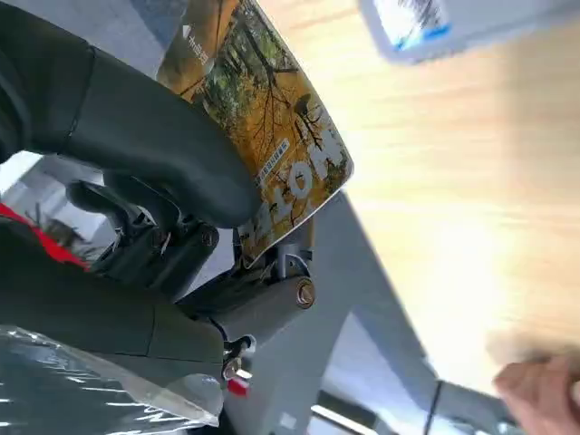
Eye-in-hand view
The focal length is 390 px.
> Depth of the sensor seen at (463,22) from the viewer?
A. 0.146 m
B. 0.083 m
A
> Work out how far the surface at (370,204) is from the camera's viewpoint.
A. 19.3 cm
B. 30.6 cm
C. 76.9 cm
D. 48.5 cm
B
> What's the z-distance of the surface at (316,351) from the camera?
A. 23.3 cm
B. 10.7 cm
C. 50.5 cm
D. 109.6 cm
D
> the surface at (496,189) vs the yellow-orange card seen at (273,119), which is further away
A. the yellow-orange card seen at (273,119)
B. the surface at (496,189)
B
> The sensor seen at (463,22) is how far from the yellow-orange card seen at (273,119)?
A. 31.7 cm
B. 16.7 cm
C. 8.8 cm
C
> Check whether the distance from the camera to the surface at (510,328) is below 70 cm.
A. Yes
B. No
A
